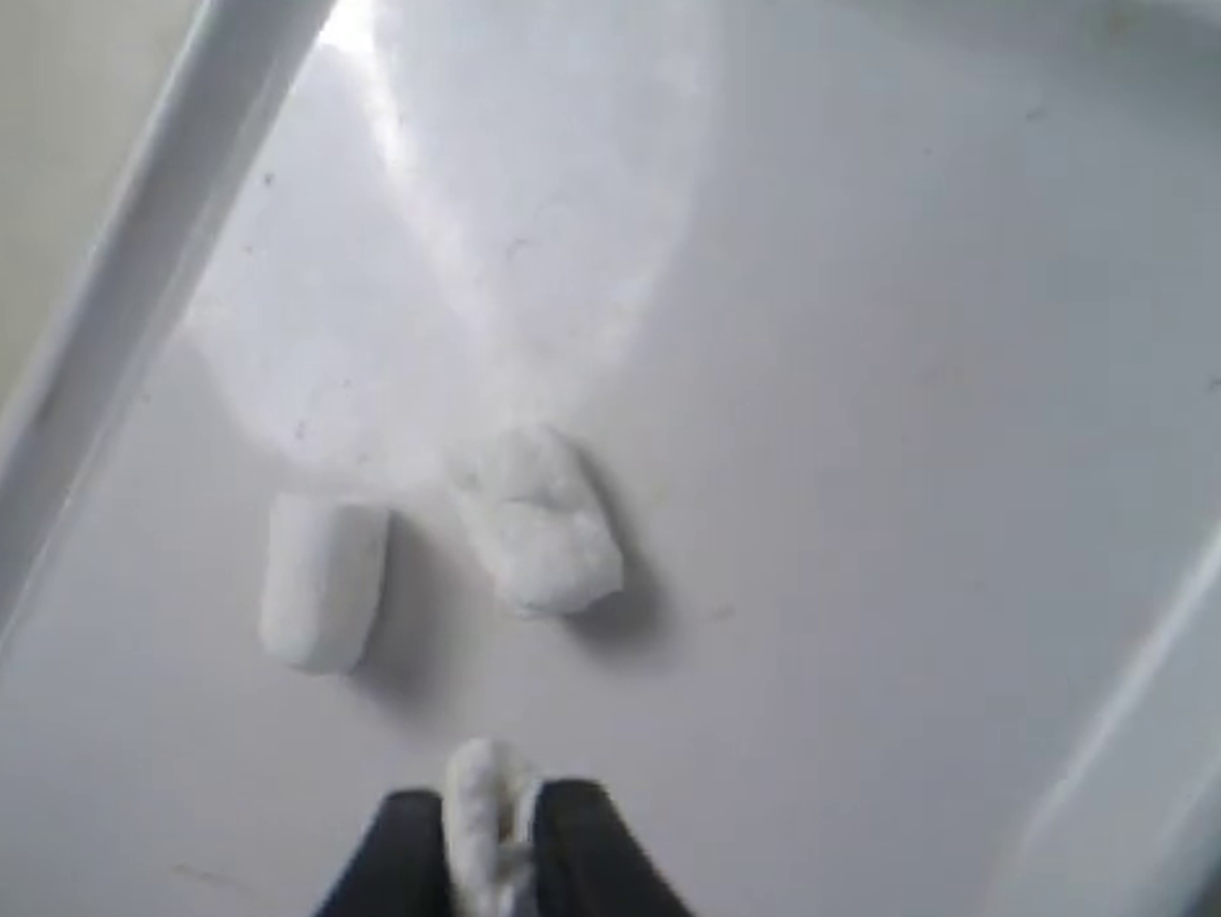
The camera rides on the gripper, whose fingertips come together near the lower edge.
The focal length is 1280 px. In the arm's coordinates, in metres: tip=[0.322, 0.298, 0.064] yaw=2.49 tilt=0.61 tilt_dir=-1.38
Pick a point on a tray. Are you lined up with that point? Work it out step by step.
Tray: pixel (905, 281)
Going straight down, the gripper lands at: (712, 792)
Gap right in the picture ≈ 0.026 m
Gap up in the picture ≈ 0.071 m
Picture right, in the arm's axes = (cos(yaw), sin(yaw)) = (cos(2.49), sin(2.49)) = (-0.795, 0.606)
Picture up, in the arm's axes = (-sin(yaw), cos(yaw)) = (-0.606, -0.795)
Move = gap right * picture right + gap up * picture up = 0.026 * (-0.795, 0.606) + 0.071 * (-0.606, -0.795) = (-0.064, -0.041) m
New position = tip + move = (0.322, 0.298) + (-0.064, -0.041) = (0.258, 0.257) m
Length of the move = sqrt((-0.064)^2 + (-0.041)^2) = 0.076 m
Lined up (within 0.02 m)? 0.076 >= 0.02, so no
